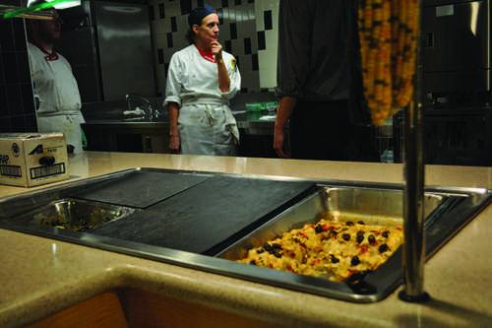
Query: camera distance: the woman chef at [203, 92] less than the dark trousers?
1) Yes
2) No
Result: 2)
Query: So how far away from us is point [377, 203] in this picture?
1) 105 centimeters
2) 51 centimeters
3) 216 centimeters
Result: 3)
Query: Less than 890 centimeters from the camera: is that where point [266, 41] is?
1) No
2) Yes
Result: 2)
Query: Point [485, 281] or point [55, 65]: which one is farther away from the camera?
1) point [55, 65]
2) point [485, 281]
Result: 1)
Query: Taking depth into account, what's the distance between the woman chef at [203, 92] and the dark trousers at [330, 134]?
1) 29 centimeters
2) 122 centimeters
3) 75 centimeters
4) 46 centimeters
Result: 2)
